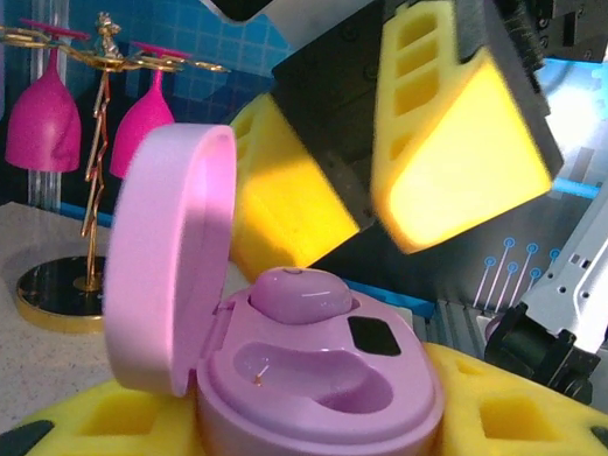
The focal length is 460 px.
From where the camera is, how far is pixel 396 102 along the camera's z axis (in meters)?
0.10

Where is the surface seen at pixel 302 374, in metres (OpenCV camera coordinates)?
(0.000, 0.024, 0.075)

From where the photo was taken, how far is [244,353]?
0.07 metres

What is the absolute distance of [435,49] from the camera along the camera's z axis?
0.10m

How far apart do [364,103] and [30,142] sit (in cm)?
51.7

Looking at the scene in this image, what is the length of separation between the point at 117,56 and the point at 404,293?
559mm

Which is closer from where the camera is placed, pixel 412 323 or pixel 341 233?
pixel 341 233

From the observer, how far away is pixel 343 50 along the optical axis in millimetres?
147

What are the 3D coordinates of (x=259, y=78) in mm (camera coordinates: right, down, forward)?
(-70, -238, 716)

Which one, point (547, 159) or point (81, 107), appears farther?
point (81, 107)

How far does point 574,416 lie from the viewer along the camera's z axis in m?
0.06

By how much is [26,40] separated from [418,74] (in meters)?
0.40

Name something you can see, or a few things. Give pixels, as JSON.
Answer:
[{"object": "purple charging case", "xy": [323, 397]}]

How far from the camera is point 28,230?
0.71 meters

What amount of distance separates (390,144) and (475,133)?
16 millimetres

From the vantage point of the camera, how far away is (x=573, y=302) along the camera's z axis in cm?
39.0

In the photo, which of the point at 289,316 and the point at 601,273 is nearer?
the point at 289,316

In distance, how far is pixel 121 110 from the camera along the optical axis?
78.0 centimetres
